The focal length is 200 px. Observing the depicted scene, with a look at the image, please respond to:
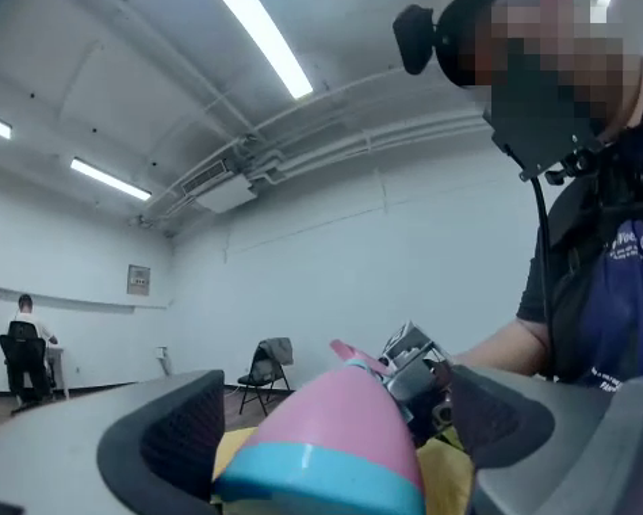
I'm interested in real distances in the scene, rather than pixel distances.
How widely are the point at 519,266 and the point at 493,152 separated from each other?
72.74 inches

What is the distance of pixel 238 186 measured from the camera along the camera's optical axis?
341.7 cm

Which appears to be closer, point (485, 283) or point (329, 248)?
point (485, 283)

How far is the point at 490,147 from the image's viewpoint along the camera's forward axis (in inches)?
95.11

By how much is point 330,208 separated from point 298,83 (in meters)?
1.85

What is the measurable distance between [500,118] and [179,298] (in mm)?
5793

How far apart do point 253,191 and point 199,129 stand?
1427mm

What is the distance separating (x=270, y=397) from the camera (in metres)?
2.66

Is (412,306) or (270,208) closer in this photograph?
(412,306)

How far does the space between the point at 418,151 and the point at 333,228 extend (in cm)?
189.6

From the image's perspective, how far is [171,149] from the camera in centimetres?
307.1

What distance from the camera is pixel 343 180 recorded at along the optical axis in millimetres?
3323

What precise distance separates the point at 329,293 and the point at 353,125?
9.327ft

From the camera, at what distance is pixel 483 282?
6.969ft

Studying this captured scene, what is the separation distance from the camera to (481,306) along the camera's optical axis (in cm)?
207.3

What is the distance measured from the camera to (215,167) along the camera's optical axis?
3.04 metres

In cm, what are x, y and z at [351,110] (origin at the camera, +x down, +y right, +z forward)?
(-234.3, 42.4, 285.3)

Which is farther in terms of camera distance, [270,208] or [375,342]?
[270,208]

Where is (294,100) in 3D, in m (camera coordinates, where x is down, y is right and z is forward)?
(-2.441, -0.466, 2.789)

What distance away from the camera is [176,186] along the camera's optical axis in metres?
3.70

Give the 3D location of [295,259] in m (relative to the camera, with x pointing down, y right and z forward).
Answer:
(0.032, -0.421, 3.328)
